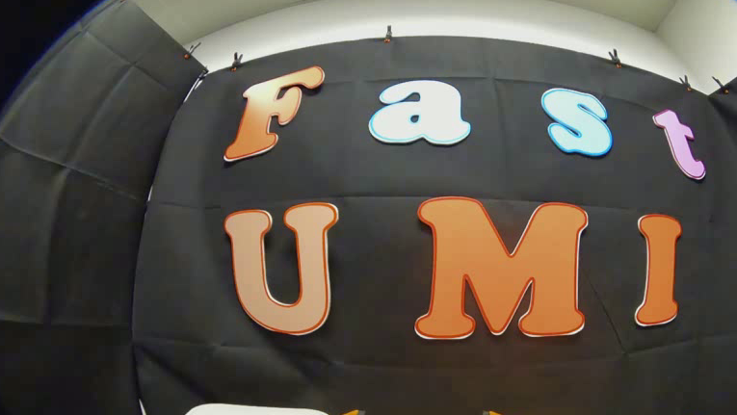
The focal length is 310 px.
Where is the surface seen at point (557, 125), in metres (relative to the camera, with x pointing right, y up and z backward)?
(0.477, 0.273, -0.683)

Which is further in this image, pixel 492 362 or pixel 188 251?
pixel 188 251

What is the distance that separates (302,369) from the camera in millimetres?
646

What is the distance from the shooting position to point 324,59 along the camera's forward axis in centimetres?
99.0

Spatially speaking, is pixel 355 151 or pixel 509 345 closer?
pixel 509 345

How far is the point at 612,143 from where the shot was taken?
63.2 centimetres

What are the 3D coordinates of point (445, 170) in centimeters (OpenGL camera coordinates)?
(17.7, 10.2, -70.7)

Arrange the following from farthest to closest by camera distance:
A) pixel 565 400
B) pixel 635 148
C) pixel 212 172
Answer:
pixel 212 172
pixel 635 148
pixel 565 400

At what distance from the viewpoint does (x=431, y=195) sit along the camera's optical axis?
2.255 feet

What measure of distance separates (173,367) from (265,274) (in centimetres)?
45.4

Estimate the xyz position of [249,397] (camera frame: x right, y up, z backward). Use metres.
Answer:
(-0.357, -0.551, -0.644)

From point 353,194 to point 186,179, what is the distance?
1.872 feet

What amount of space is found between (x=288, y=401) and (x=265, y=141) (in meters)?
0.827

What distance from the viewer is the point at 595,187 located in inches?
23.81

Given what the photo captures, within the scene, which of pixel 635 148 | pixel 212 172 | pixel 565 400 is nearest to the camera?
pixel 565 400

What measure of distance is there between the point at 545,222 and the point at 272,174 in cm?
70.5

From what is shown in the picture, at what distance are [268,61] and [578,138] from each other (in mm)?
1120

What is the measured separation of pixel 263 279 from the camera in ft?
2.377

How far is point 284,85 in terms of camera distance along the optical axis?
0.974m

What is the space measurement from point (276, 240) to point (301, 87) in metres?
0.588

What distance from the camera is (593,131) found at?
2.149 feet

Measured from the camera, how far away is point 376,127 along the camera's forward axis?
0.812 metres

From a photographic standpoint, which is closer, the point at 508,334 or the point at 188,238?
the point at 508,334
